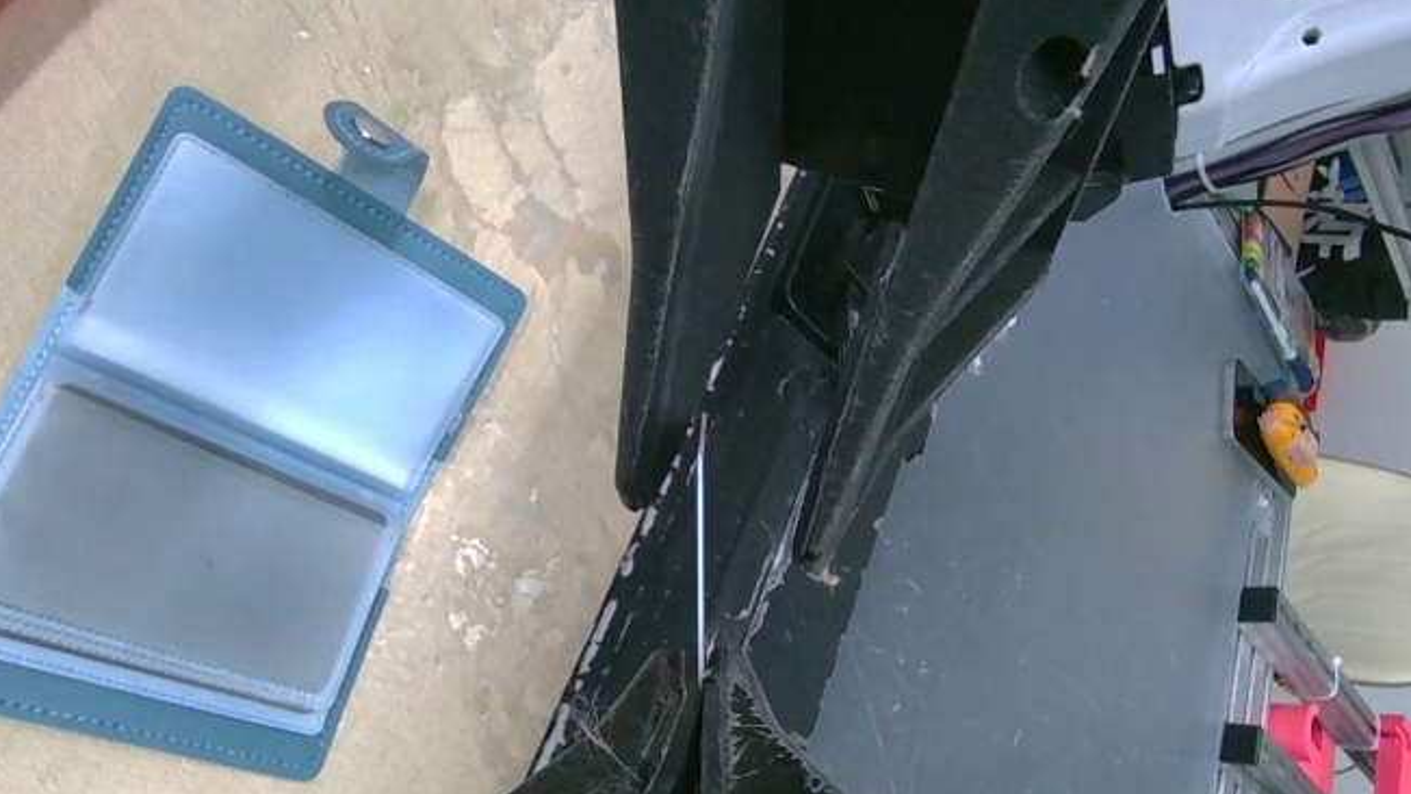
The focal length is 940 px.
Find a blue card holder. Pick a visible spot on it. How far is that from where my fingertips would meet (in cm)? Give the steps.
Where the fingertips would meet: at (702, 670), depth ≈ 14.8 cm
Blue card holder: at (139, 595), depth ≈ 22.9 cm
Ahead = object depth - fingertip depth = 22.9 - 14.8 = 8.1 cm
Right of the fingertips ≈ -14.4 cm
Down from the fingertips ≈ -0.4 cm
Straight-line distance = √(ahead² + right² + down²) = √(8.1² + (-14.4)² + (-0.4)²) = 16.5 cm
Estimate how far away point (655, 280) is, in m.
0.14
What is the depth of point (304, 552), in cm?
25.5
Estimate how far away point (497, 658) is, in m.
0.30
